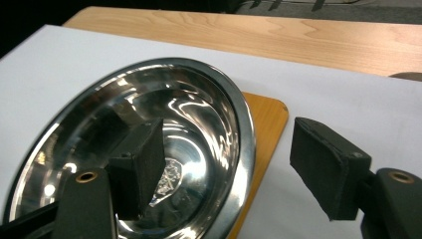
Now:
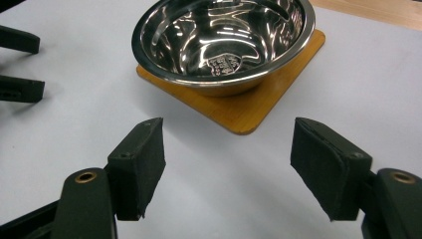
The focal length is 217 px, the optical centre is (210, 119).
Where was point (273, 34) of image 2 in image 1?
[214, 130]
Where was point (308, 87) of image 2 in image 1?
[276, 201]
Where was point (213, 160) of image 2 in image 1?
out of view
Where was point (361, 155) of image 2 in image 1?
on the gripper
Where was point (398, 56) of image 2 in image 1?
[390, 127]
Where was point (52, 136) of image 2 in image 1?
out of view
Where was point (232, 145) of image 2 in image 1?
out of view
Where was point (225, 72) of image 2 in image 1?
[162, 191]
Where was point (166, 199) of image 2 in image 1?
out of view
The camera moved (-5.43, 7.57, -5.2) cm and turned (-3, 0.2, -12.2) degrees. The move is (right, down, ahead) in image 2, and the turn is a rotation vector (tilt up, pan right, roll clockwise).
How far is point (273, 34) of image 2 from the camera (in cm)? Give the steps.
In image 1: (214, 130)
Lens distortion: small
With the camera's turn undone = (214, 130) rotated by (3, -0.2, 12.2) degrees = (212, 119)
Disparity in y = 119 - 34 = 85 px
Pixels from centre = 119 - 119 = 0 px
Depth = (focal length × move down - pixels from centre × move ahead) / disparity = (217 × 7.57 - 0 × (-5.2)) / 85 = (1642.69 - 0) / 85 = 1642.69 / 85 = 19.3 cm
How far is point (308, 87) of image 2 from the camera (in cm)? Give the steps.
In image 1: (276, 201)
Lens distortion: small
With the camera's turn undone = (276, 201) rotated by (3, -0.2, 12.2) degrees = (257, 200)
Disparity in y = 200 - 87 = 113 px
Pixels from centre = 200 - 119 = 81 px
Depth = (focal length × move down - pixels from centre × move ahead) / disparity = (217 × 7.57 - 81 × (-5.2)) / 113 = (1642.69 - (-421.2)) / 113 = 2063.89 / 113 = 18.3 cm
